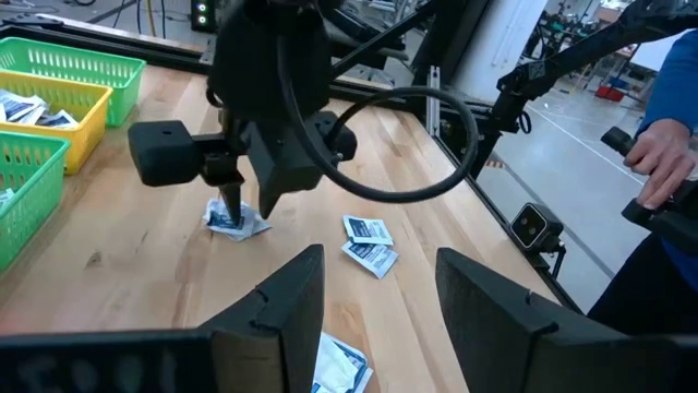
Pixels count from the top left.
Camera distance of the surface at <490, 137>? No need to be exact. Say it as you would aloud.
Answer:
ninety-three centimetres
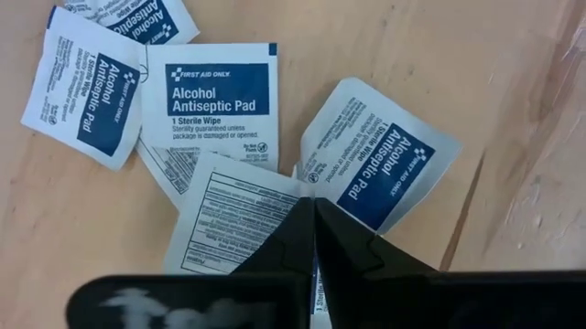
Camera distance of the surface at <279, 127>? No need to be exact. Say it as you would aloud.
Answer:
twelve centimetres
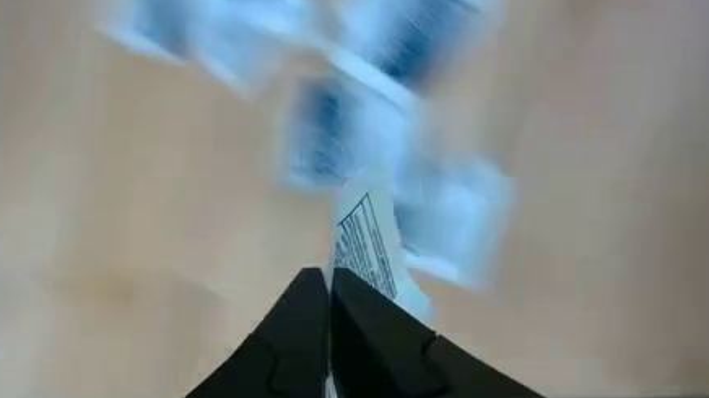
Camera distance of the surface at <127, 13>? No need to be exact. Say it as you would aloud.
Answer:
twenty-three centimetres
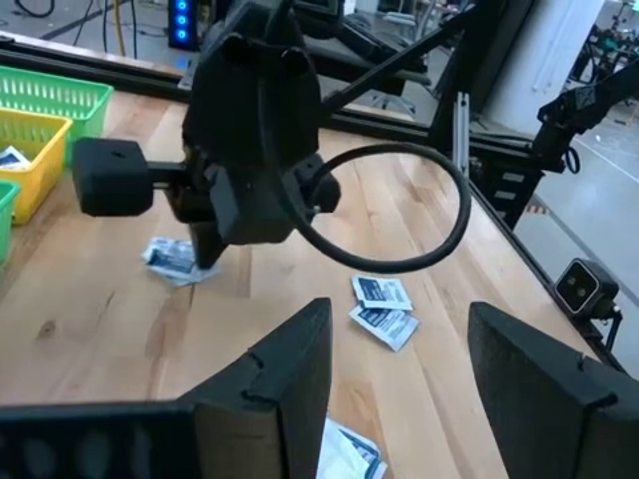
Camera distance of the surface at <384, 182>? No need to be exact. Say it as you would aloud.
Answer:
sixty-two centimetres
